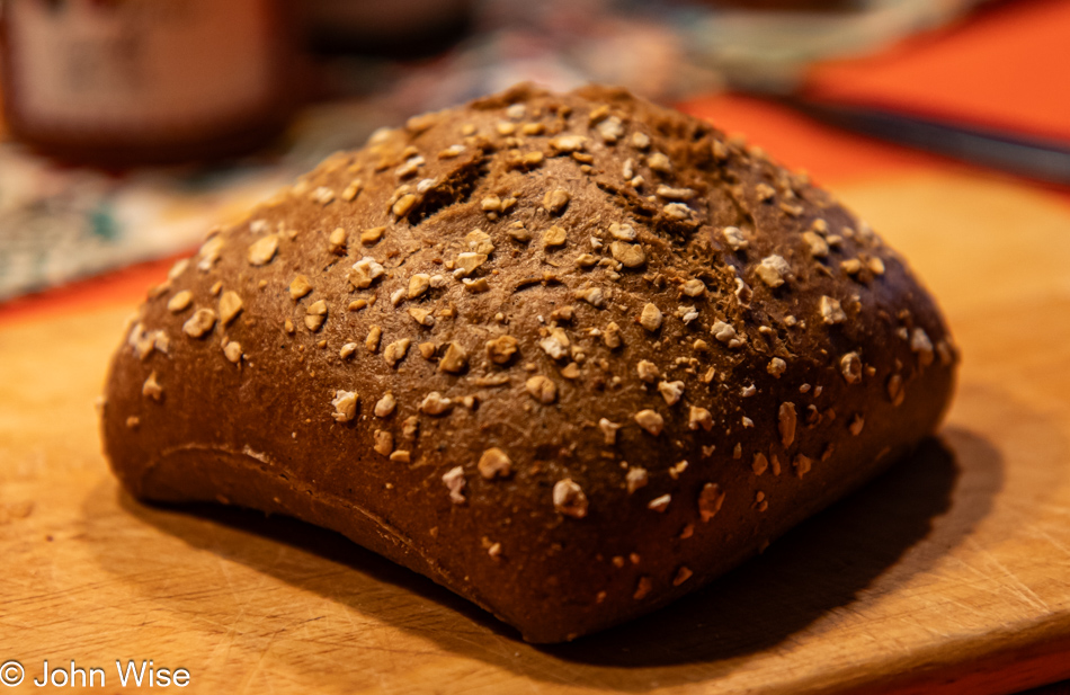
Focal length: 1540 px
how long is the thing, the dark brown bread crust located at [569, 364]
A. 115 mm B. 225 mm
A
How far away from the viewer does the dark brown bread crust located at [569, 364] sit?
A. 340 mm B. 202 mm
B
